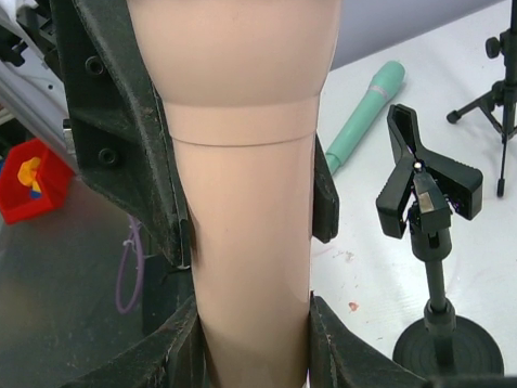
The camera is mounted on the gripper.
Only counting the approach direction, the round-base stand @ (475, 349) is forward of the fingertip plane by 11.9 cm.
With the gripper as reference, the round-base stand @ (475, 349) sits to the right.
